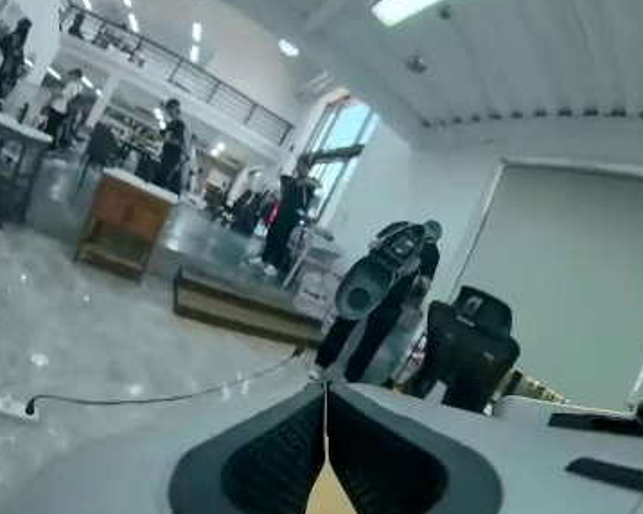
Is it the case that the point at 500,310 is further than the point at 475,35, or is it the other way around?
the point at 475,35

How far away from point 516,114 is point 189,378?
3358 millimetres

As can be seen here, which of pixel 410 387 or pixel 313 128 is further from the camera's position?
pixel 313 128

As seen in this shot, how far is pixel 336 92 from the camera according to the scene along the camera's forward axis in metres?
5.651

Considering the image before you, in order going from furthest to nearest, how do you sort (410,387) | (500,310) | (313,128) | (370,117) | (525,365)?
(313,128) → (370,117) → (525,365) → (410,387) → (500,310)

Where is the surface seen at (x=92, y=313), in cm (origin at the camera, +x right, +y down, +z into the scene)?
(-131.8, 33.5, 127.3)

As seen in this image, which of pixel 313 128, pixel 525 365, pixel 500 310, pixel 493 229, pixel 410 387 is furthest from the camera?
pixel 313 128

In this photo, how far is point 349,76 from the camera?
254.1 centimetres

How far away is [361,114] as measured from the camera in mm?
4851

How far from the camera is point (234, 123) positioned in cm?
557.1

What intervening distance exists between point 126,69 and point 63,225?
494.4 centimetres

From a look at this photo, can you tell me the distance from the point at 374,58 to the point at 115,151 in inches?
113.98

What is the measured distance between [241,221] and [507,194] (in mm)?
5073

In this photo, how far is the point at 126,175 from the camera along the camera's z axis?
1783 millimetres

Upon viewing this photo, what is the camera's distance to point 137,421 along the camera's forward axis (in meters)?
0.863

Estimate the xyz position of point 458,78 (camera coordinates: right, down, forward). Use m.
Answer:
(1.265, -1.628, 2.067)

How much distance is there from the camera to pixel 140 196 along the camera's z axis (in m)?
1.747

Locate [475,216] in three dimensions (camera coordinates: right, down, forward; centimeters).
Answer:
(148.8, -38.7, 242.8)

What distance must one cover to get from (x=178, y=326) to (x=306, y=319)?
1.329m

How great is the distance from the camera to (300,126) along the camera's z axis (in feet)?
19.617

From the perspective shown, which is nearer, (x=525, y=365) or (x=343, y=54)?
(x=525, y=365)

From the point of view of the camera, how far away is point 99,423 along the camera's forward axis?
74.9cm

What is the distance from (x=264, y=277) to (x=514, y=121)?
3208mm
